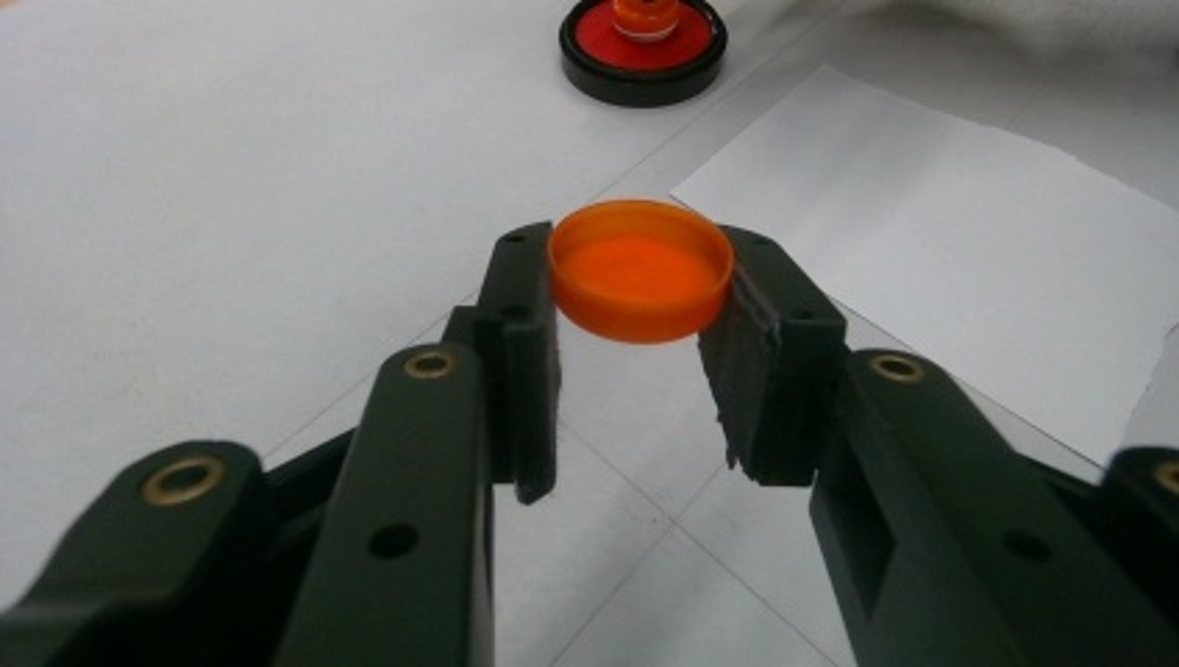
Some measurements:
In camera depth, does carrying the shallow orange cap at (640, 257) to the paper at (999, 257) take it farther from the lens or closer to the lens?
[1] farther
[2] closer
1
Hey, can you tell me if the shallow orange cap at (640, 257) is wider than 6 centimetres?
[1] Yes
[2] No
2
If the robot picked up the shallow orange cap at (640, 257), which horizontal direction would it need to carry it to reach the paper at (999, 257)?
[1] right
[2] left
1
